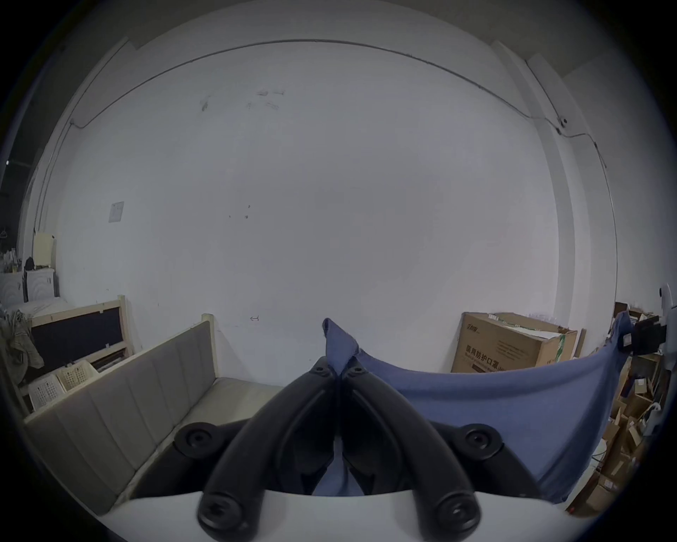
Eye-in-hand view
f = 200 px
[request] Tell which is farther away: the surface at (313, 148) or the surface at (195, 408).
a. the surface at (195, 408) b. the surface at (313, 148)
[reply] b. the surface at (313, 148)
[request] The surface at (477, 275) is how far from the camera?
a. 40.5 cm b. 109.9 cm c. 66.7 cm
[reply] b. 109.9 cm
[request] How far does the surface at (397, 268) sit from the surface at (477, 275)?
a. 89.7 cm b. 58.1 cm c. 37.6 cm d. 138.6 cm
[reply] b. 58.1 cm
